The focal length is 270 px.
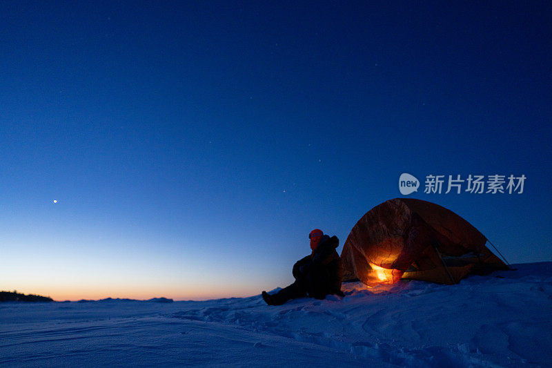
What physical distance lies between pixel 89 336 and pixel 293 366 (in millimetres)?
1797

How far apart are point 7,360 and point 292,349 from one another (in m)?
1.72

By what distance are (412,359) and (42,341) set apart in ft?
9.28

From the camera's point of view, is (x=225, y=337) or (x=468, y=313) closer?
(x=225, y=337)

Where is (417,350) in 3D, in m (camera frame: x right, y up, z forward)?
(1.20, -1.41, 2.32)

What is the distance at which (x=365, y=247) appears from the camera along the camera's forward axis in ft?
23.8

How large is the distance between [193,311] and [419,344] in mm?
4244

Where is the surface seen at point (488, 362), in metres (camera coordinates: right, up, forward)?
(1.55, -1.31, 2.00)

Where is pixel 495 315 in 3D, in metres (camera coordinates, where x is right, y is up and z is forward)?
(2.41, -1.45, 3.01)

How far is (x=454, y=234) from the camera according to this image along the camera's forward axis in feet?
21.3

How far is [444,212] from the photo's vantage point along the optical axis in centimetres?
689

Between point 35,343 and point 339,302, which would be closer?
point 35,343

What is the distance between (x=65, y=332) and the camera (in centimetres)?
254

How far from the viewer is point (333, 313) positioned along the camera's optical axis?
13.5 feet

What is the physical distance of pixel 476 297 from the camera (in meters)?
3.73

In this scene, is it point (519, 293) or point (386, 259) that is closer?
point (519, 293)

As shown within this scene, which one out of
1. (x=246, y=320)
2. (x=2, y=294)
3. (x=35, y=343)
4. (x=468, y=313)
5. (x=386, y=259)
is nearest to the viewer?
(x=35, y=343)

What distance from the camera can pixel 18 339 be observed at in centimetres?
224

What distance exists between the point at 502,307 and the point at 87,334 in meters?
4.40

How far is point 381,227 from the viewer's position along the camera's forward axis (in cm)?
709

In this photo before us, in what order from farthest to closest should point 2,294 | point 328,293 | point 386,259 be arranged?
point 2,294, point 386,259, point 328,293

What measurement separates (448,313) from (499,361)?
1.34 meters

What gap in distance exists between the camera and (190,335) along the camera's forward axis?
234cm
